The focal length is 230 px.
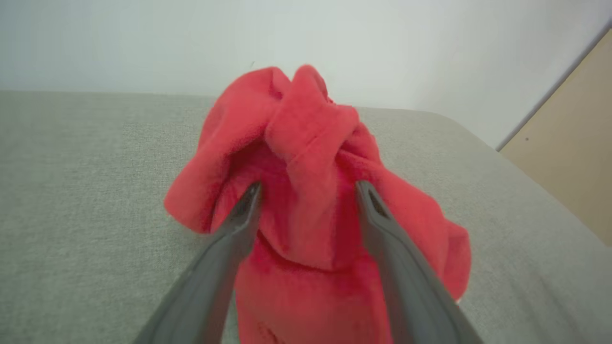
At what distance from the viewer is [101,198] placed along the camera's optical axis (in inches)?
5.87

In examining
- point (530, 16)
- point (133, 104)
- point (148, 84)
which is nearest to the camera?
point (133, 104)

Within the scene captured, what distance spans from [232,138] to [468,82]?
85.9 centimetres

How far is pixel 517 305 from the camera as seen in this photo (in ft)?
0.67

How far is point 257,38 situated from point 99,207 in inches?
15.69

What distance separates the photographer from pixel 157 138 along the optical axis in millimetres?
206

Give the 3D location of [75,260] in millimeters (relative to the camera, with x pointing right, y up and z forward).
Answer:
(-127, -43, 120)

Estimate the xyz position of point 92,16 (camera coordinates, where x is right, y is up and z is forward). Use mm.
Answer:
(-315, 245, 316)

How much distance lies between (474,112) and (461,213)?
29.58 inches

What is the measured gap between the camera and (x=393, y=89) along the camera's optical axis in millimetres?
617

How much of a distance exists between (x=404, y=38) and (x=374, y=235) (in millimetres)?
607

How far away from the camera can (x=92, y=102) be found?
22.2cm

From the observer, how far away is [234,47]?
41.8 centimetres

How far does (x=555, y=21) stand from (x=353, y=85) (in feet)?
2.16

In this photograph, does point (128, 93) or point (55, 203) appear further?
point (128, 93)

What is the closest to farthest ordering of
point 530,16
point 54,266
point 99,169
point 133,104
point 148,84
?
point 54,266 < point 99,169 < point 133,104 < point 148,84 < point 530,16

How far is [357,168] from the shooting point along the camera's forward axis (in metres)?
0.11

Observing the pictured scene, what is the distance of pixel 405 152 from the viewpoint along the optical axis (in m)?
0.34

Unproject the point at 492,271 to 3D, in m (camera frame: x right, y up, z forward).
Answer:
(0.182, -0.087, 0.222)

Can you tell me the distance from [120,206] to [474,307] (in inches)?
10.95

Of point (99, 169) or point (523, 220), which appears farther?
point (523, 220)

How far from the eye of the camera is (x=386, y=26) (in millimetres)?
494
